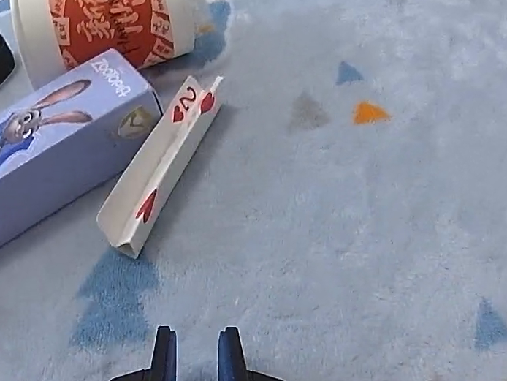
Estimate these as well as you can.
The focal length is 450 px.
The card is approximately 1.9 centimeters in width.
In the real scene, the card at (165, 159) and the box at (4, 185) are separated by 6.4 centimeters, point to point.
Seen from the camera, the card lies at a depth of 17.4 centimeters.
